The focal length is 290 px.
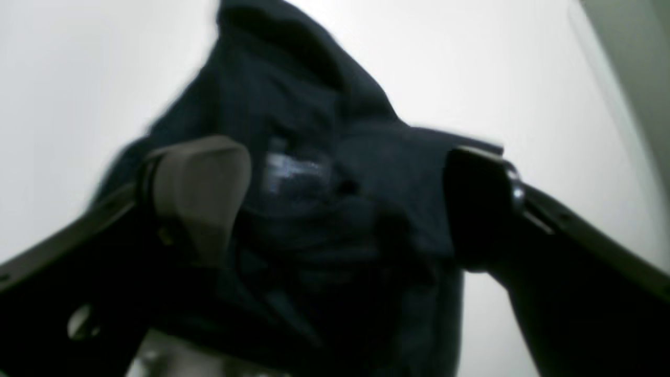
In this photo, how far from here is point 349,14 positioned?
228 mm

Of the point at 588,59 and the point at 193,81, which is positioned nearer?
the point at 193,81

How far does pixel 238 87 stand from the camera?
141 mm

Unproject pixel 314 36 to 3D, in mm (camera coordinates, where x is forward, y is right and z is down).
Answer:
(154, -11, -82)

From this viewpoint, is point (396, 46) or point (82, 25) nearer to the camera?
point (82, 25)

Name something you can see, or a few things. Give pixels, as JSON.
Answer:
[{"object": "pale label", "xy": [293, 170]}, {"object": "blurred T-shirt", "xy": [339, 157]}]

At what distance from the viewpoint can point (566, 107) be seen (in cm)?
33.0

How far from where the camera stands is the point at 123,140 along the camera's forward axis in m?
0.158

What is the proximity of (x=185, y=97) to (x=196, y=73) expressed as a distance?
0.016m

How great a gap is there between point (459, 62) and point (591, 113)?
217 millimetres

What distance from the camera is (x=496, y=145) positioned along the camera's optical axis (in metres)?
0.276

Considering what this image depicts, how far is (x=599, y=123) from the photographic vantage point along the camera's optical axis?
1.162ft

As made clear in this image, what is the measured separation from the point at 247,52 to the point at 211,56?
24 millimetres

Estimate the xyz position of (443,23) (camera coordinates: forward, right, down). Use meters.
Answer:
(0.267, 0.101, -0.155)

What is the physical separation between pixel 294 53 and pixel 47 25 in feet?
0.432

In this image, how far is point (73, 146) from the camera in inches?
5.86

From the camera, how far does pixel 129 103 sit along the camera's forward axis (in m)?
0.161

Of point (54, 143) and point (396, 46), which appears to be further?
point (396, 46)
